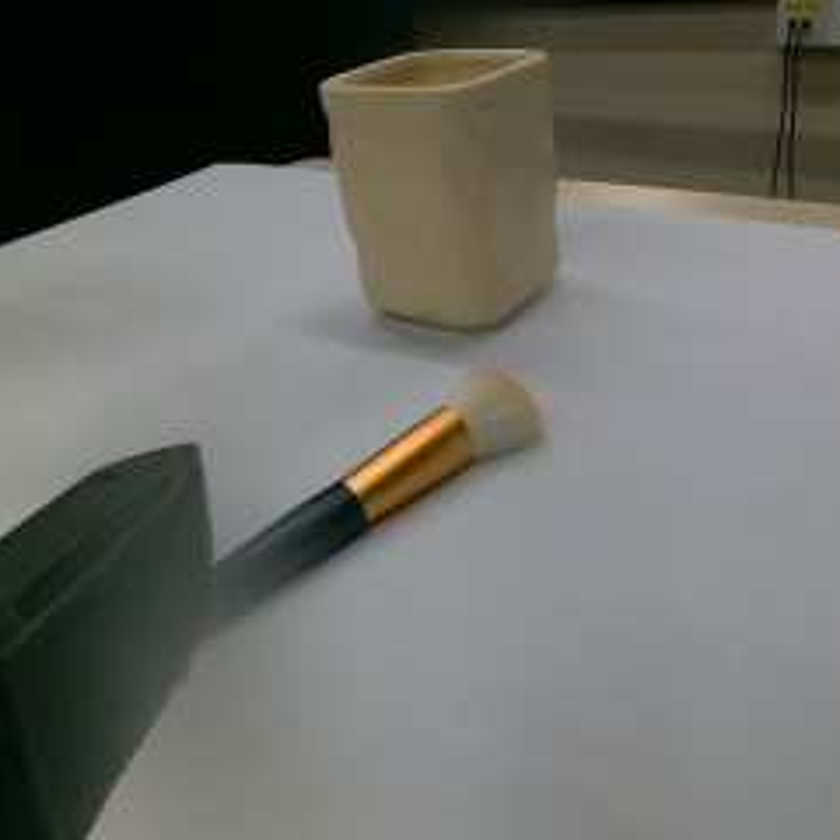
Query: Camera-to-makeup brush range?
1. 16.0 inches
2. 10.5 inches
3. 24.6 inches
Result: 2.
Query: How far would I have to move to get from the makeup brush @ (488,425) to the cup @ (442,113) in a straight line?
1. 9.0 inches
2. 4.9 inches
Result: 2.
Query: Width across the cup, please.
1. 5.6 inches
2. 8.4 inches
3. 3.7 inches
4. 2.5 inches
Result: 3.
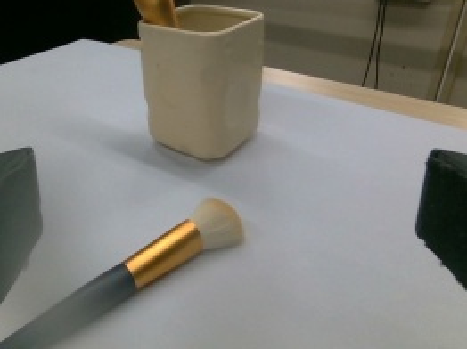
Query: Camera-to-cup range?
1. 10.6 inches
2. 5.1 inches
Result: 1.
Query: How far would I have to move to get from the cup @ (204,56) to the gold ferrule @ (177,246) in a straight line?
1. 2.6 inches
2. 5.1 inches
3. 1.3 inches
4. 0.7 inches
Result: 2.
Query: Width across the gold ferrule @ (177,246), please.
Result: 0.7 inches
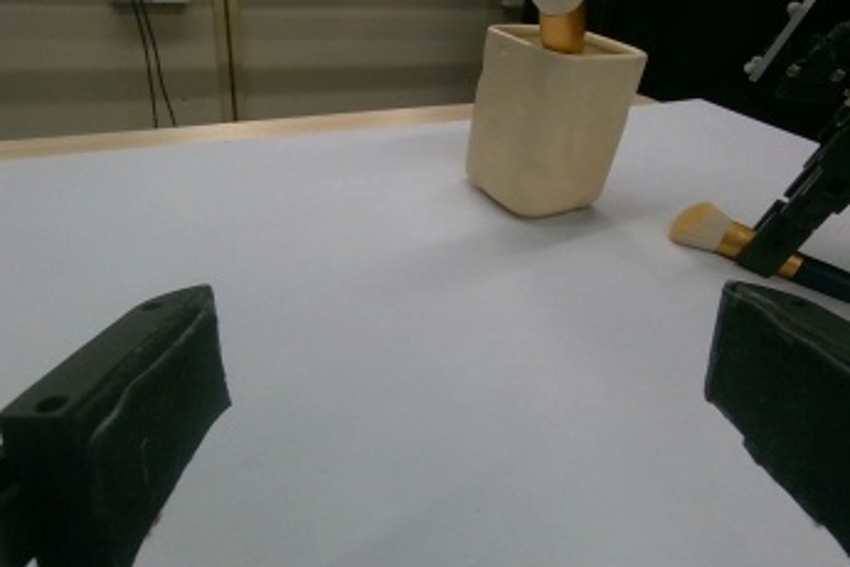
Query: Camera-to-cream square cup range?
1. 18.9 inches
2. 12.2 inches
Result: 2.
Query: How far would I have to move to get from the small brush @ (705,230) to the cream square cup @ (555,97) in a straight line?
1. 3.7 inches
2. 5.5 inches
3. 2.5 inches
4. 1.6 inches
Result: 2.
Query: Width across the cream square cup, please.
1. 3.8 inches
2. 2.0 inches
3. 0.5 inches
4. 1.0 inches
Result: 1.
